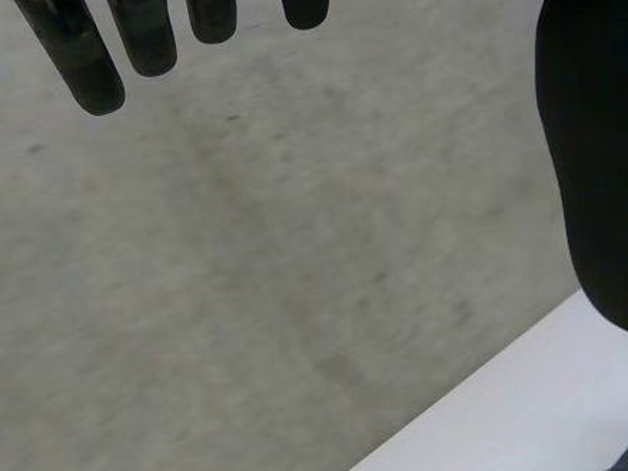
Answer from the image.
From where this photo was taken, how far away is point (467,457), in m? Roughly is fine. Approximately 0.52 m.
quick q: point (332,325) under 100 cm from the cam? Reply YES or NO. YES.
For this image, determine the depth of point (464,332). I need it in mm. Approximately 720 mm.
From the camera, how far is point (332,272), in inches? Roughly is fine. Approximately 27 in.
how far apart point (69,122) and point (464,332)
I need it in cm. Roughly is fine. Approximately 54 cm.
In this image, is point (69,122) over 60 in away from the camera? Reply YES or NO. NO.
